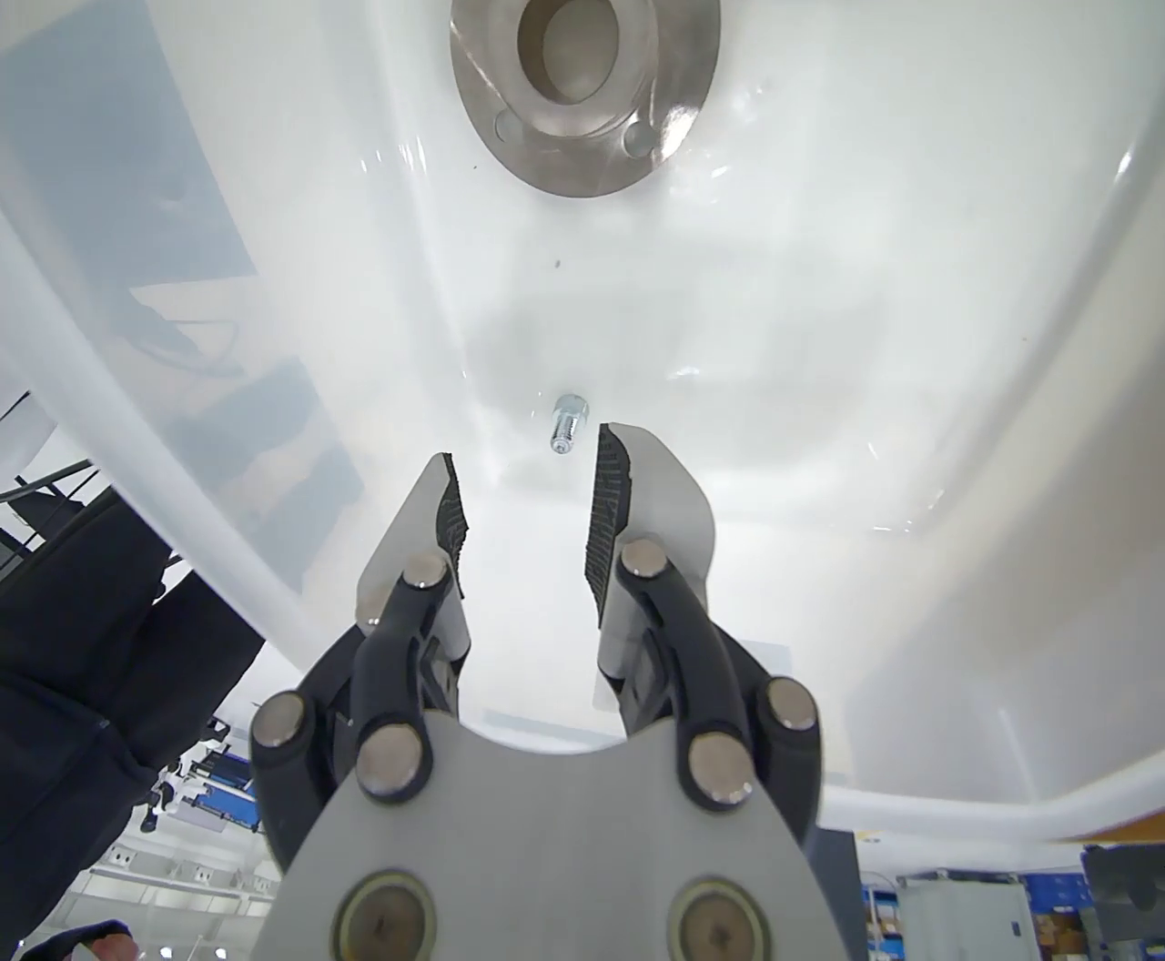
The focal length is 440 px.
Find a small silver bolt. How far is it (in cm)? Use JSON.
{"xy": [570, 422], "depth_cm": 16.0}
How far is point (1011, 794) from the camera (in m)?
0.102
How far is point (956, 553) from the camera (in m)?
0.167
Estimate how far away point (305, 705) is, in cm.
6.8
